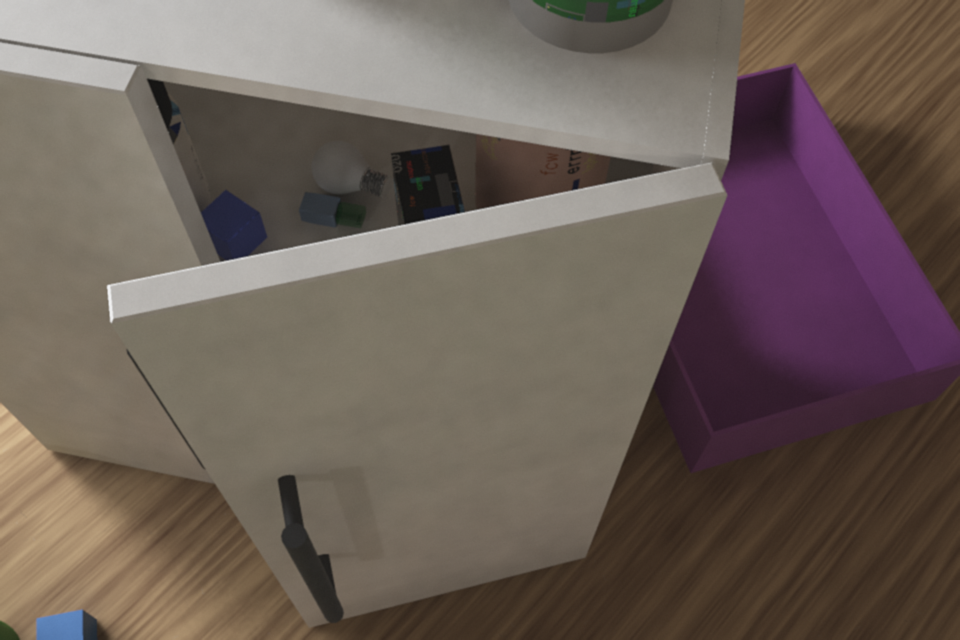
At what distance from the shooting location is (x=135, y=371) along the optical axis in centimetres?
57.4

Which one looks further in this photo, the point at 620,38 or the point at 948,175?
the point at 948,175

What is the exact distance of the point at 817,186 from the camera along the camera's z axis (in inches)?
34.14

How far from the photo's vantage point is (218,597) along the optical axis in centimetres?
70.2

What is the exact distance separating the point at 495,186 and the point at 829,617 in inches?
15.93

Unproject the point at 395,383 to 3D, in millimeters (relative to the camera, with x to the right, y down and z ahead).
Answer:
(-33, 25, 390)

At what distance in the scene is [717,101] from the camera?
0.35 metres

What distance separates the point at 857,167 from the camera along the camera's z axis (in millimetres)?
803

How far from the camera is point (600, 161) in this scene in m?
0.52

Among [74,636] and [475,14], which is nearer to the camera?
[475,14]

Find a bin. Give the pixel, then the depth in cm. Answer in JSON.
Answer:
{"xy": [798, 294], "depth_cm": 82.5}

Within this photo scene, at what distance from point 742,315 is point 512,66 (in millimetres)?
511

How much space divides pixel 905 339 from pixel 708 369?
161mm

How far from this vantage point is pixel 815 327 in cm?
81.0

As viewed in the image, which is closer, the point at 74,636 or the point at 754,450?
the point at 74,636

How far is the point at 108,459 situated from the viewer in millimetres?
740

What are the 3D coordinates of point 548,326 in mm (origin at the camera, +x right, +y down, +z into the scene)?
(26, 2, 380)

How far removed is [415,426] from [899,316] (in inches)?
20.36
